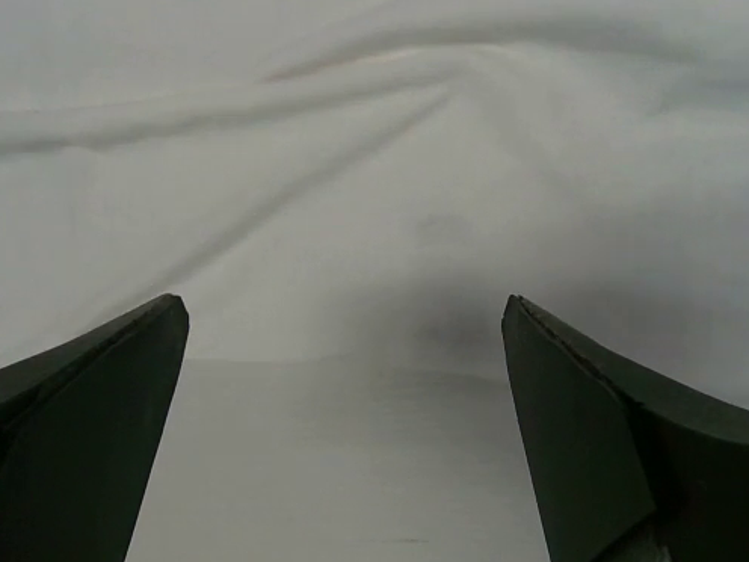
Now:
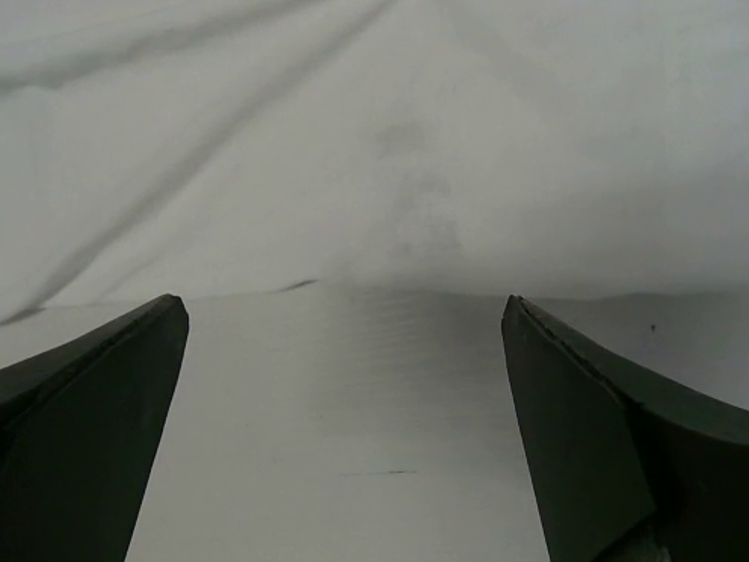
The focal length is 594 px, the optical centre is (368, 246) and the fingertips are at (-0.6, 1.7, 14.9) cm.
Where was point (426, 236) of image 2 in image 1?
[455, 321]
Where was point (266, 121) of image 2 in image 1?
[309, 202]
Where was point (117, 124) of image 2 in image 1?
[159, 192]
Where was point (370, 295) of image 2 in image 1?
[398, 371]
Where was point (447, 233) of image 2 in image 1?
[476, 320]
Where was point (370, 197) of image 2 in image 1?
[404, 280]
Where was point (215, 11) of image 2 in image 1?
[268, 98]
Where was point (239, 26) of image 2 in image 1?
[291, 113]
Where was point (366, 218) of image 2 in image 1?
[398, 299]
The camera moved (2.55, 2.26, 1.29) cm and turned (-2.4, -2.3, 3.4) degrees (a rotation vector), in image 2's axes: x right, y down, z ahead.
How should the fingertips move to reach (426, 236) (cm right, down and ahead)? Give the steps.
In image 1: (455, 321)
Lens distortion: small
With the camera's turn undone = (455, 321) rotated by (2.4, 2.3, -3.4) degrees = (483, 290)
Parallax in x = 483 - 426 = 57 px
Pixels from centre = 483 - 368 = 115 px
Depth = (focal length × move right - pixels from centre × move ahead) / parallax = (594 × 2.55 - 115 × 1.29) / 57 = (1514.7 - 148.35) / 57 = 1366.35 / 57 = 24.0 cm
Right of the camera = (x - centre x) × depth / focal length = (426 - 368) × 24.0 / 594 = 2.3 cm
Down from the camera = (y - centre y) × depth / focal length = (236 - 246) × 24.0 / 594 = -0.4 cm
Offset = (right, down, depth) - fingertips = (2.3, -0.4, 24.0) - (-0.6, 1.7, 14.9) = (2.9, -2.1, 9.1) cm
Would the fingertips close on that exact spot? no
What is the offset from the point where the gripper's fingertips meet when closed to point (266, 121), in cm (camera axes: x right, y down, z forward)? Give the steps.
In image 1: (309, 202)
Lens distortion: small
With the camera's turn undone = (309, 202) rotated by (2.4, 2.3, -3.4) degrees = (330, 180)
Parallax in x = 330 - 266 = 64 px
Pixels from centre = 330 - 368 = -38 px
Depth = (focal length × move right - pixels from centre × move ahead) / parallax = (594 × 2.55 - (-38) × 1.29) / 64 = (1514.7 - (-49.02)) / 64 = 1563.72 / 64 = 24.4 cm
Right of the camera = (x - centre x) × depth / focal length = (266 - 368) × 24.4 / 594 = -4.2 cm
Down from the camera = (y - centre y) × depth / focal length = (121 - 246) × 24.4 / 594 = -5.1 cm
Offset = (right, down, depth) - fingertips = (-4.2, -5.1, 24.4) - (-0.6, 1.7, 14.9) = (-3.6, -6.8, 9.5) cm
Would the fingertips close on that exact spot? no
